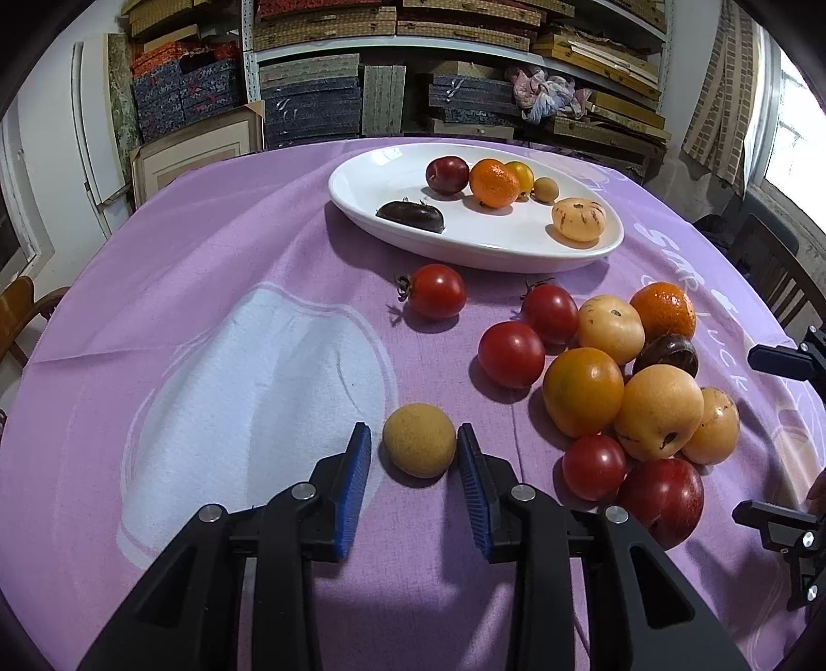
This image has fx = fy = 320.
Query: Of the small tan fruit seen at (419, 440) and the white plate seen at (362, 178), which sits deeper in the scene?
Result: The white plate.
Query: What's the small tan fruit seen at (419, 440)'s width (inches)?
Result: ~1.1 in.
